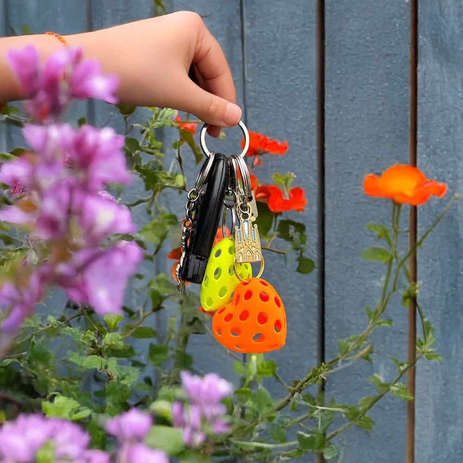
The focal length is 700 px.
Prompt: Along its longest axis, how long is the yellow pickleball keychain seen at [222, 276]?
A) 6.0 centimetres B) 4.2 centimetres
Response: B) 4.2 centimetres

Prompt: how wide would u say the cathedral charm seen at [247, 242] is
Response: 1.4 centimetres

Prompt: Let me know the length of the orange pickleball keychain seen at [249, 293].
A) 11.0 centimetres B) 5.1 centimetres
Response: A) 11.0 centimetres

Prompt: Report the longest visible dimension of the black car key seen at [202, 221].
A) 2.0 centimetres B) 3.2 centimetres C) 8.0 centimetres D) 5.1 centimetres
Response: C) 8.0 centimetres

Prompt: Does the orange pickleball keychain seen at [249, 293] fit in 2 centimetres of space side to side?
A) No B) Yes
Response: A) No

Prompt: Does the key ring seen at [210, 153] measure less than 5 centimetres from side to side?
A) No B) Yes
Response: B) Yes

